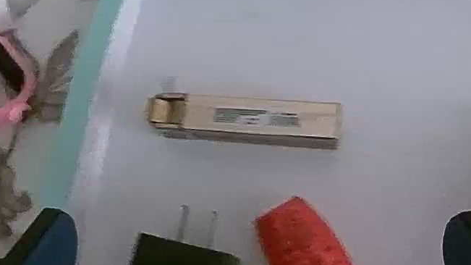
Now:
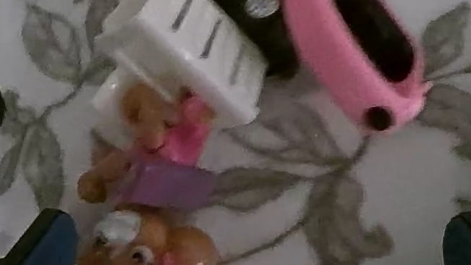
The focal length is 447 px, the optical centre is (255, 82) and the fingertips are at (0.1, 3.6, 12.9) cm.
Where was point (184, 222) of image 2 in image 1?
out of view
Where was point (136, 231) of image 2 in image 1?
out of view
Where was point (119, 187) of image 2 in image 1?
out of view
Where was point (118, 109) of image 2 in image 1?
out of view
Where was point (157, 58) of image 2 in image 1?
out of view
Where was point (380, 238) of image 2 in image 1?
[24, 199]
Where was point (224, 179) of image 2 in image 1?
out of view
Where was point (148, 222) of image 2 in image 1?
out of view
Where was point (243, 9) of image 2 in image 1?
out of view
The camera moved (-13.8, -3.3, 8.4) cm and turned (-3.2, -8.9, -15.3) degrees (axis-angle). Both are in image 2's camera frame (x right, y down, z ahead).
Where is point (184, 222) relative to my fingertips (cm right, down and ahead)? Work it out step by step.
Match in image 1: out of view, so can't triangulate
Depth ≈ 15.0 cm
Right of the camera ≈ -2.5 cm
Down from the camera ≈ 4.9 cm
From the fingertips = (right, down, depth) - fingertips = (-2.5, 4.9, 15.0) - (0.1, 3.6, 12.9) = (-2.6, 1.3, 2.1) cm
Between the fingers? no
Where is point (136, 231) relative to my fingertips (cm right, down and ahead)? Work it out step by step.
Match in image 1: out of view, so can't triangulate
Depth ≈ 12.4 cm
Right of the camera ≈ -3.5 cm
Down from the camera ≈ 4.4 cm
From the fingertips = (right, down, depth) - fingertips = (-3.5, 4.4, 12.4) - (0.1, 3.6, 12.9) = (-3.6, 0.8, -0.5) cm
Between the fingers? maybe
